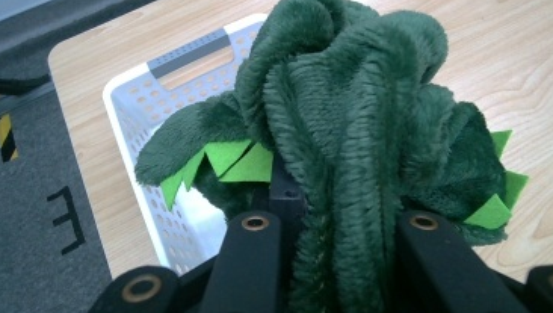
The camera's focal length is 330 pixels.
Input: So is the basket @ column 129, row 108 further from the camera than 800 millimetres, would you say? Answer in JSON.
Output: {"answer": false}
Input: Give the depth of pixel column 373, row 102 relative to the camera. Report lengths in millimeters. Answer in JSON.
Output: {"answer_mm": 69}
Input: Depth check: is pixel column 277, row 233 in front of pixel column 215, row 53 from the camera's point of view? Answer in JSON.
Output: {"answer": true}
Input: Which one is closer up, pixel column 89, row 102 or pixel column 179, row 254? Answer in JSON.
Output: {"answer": "pixel column 179, row 254"}
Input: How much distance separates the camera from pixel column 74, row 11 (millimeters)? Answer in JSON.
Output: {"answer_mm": 1290}
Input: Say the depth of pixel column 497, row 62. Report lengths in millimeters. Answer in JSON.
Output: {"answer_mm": 356}
